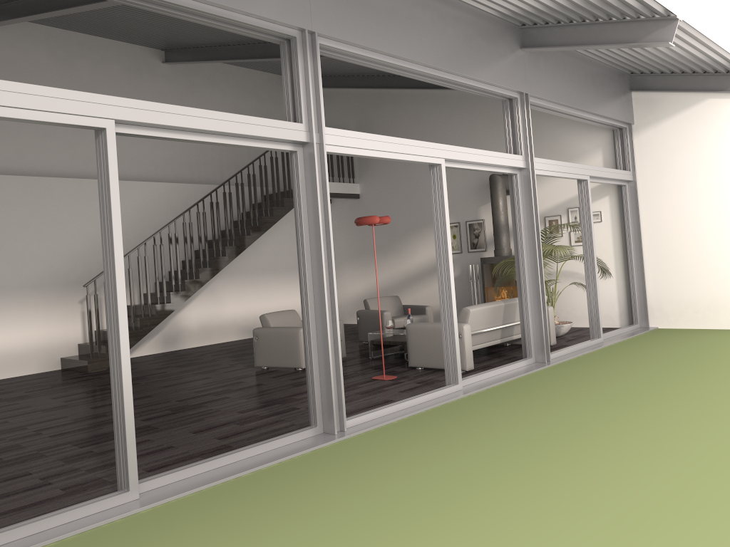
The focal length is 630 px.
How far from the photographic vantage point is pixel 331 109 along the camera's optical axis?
14.0 meters

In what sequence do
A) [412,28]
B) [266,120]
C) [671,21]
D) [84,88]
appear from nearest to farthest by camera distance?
[266,120], [412,28], [671,21], [84,88]

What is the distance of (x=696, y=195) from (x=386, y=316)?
4763 mm

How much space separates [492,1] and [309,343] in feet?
12.6

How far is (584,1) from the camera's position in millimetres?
5982

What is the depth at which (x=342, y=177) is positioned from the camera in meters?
13.2

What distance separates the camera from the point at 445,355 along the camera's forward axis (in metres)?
6.03

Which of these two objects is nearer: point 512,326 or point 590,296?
point 512,326

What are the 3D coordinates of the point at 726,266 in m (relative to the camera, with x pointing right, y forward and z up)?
(4.98, 8.72, -0.23)

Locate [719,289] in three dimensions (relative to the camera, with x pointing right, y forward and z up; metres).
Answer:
(4.93, 8.79, -0.56)

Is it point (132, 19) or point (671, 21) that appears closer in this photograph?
point (671, 21)

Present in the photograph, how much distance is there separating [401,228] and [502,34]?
20.4 feet

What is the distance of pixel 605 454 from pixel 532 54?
4.97m

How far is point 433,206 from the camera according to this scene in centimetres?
606

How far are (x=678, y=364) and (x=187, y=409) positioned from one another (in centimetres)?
497

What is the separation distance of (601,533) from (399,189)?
1023cm

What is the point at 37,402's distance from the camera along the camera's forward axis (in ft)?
23.2

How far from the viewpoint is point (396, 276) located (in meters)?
12.9

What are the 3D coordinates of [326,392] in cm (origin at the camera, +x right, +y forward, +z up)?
(-29, 475, -108)

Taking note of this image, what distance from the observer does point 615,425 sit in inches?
176

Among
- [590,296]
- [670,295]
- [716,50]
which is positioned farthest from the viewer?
[670,295]

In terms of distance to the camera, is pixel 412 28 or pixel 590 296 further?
pixel 590 296

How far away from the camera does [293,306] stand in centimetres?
1324
